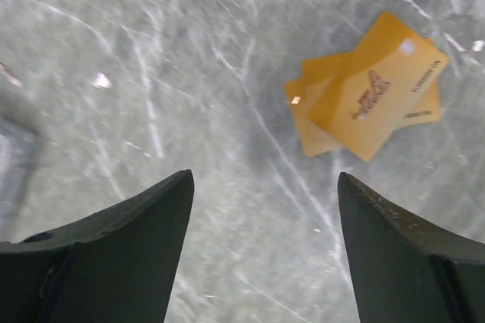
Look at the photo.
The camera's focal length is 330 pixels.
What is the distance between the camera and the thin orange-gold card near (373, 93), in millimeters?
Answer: 221 millimeters
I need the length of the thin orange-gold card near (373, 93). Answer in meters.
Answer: 0.084 meters
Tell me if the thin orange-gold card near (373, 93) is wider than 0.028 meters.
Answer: yes
